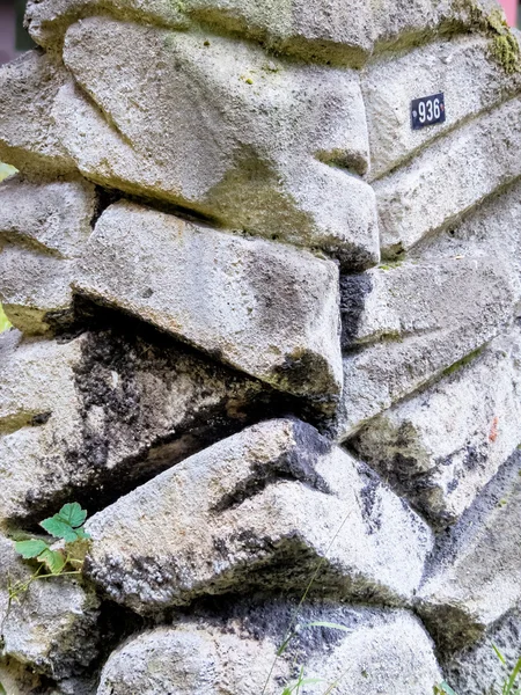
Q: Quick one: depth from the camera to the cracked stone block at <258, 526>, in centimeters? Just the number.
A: 206.2
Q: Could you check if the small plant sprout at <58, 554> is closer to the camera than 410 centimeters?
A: yes
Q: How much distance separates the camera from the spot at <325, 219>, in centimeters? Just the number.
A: 220.0
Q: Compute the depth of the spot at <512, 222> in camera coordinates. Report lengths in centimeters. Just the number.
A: 266.3
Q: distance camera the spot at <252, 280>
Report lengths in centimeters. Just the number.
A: 214.4
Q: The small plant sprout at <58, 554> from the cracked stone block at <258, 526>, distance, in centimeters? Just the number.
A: 35.3
